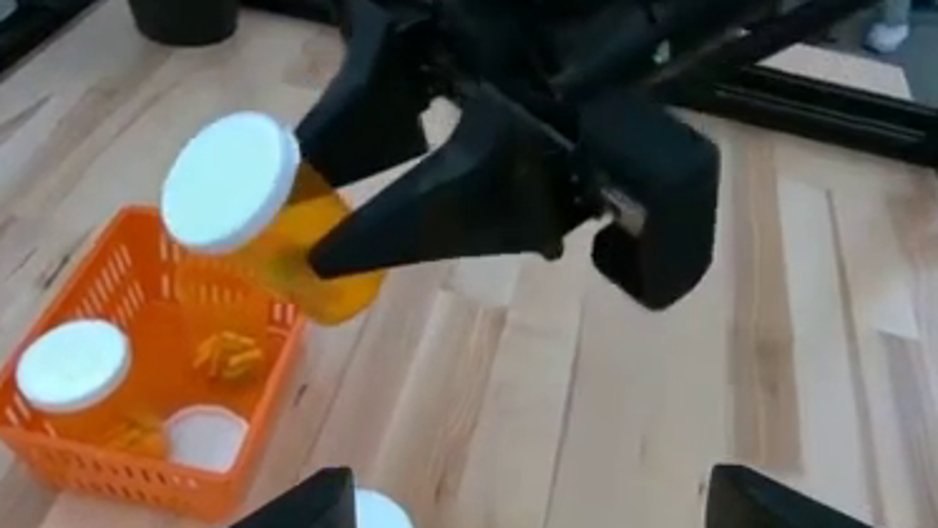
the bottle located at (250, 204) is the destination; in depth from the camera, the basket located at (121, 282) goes closer
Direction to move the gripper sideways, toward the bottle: left.
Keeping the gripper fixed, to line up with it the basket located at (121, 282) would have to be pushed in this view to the right.
